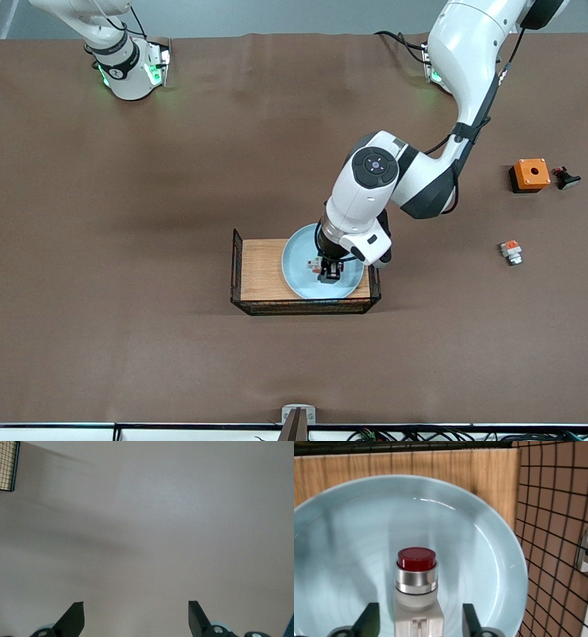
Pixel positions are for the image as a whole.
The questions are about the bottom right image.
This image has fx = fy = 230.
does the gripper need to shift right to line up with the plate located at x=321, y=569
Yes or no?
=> No
